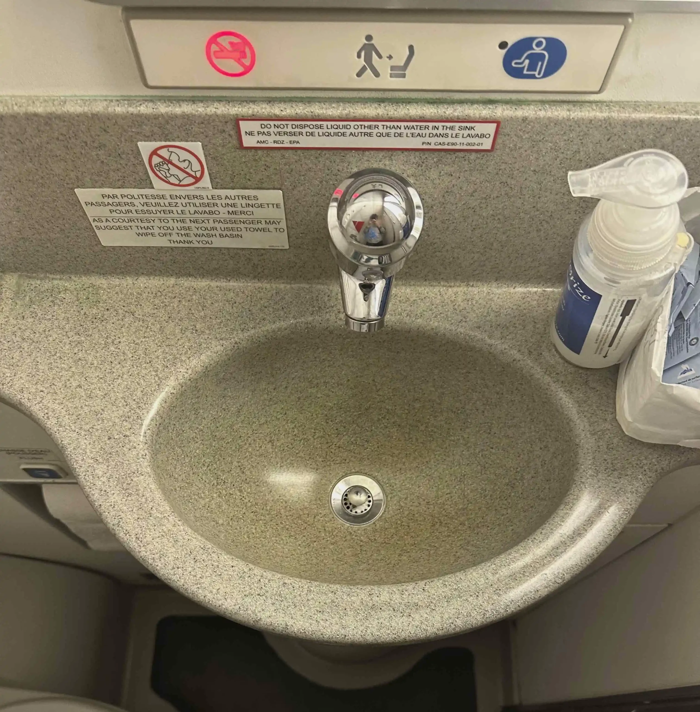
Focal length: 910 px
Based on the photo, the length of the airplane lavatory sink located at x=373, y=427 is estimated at 297 millimetres.
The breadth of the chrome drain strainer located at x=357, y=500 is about 38 millimetres.
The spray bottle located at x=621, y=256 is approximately 58 millimetres in width.
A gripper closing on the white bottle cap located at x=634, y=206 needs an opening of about 64 millimetres.
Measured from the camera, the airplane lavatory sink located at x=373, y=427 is 683 millimetres away.
